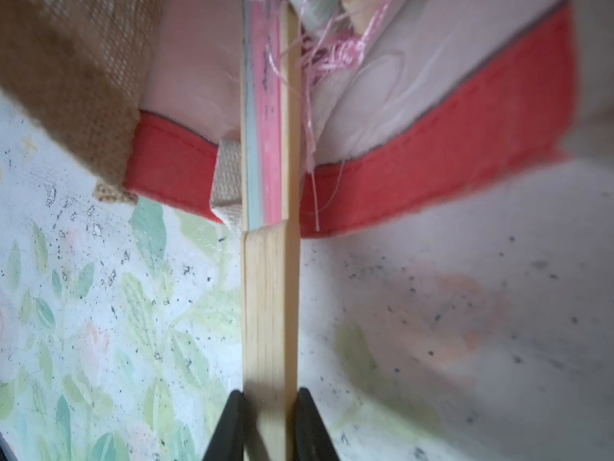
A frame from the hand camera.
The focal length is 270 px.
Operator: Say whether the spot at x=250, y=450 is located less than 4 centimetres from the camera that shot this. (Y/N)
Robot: N
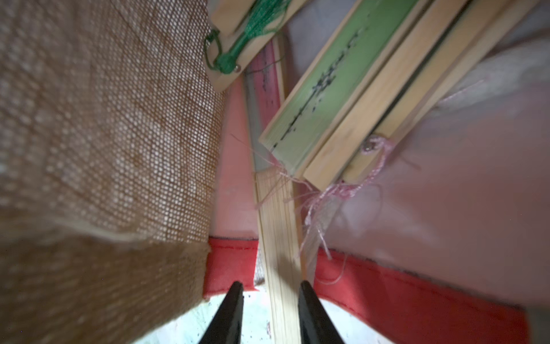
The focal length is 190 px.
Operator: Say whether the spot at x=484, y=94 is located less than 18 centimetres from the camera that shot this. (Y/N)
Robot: Y
